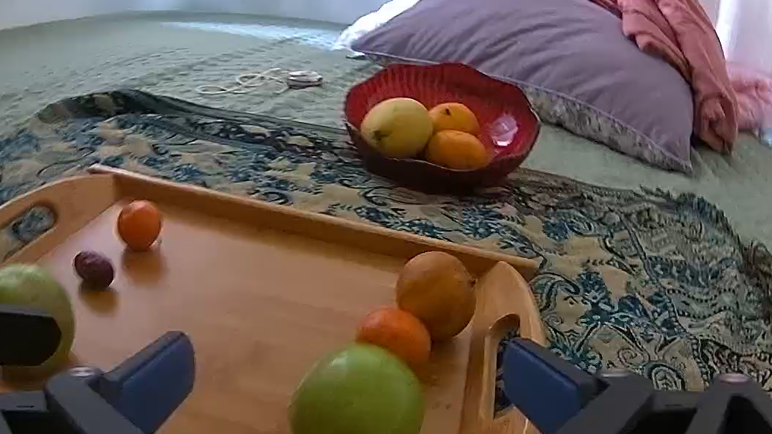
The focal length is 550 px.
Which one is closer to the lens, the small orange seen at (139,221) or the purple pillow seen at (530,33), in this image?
The small orange

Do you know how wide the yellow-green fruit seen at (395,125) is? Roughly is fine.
~67 mm

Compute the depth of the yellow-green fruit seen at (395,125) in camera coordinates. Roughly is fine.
~552 mm

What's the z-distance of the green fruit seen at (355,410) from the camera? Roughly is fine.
~204 mm

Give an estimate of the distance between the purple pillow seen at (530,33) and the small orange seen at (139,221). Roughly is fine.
~788 mm

